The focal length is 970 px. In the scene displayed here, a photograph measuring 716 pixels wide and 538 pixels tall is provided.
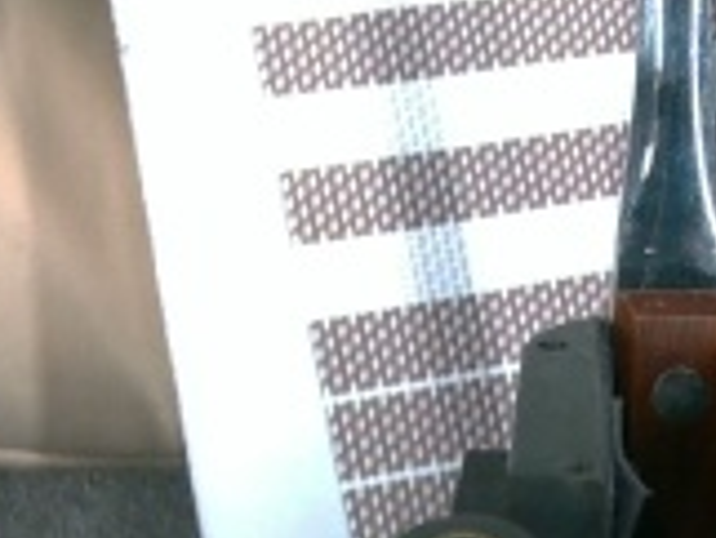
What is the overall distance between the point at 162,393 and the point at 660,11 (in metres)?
0.190

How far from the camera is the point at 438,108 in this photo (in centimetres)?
15.0

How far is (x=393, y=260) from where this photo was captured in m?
0.148

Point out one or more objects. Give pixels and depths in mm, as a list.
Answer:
- knife (673, 211): 98 mm

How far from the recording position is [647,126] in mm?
99

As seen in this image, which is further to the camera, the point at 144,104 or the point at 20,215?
the point at 20,215

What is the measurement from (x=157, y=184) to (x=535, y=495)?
0.307 ft

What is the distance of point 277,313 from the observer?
0.148m

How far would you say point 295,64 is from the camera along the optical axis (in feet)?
0.501

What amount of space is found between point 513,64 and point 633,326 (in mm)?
70

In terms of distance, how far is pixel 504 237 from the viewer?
5.79 inches

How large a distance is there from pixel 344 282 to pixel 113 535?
64.9cm

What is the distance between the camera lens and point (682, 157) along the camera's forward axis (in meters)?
0.097

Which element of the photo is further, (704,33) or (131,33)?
(131,33)

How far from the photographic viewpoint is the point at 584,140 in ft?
0.487

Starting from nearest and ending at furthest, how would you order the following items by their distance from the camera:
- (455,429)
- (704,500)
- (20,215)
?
1. (704,500)
2. (455,429)
3. (20,215)

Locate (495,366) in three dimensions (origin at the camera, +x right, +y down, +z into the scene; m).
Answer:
(0.021, 0.015, 0.145)

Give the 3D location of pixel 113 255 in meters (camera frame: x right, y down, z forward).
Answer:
(-0.055, -0.003, 0.249)
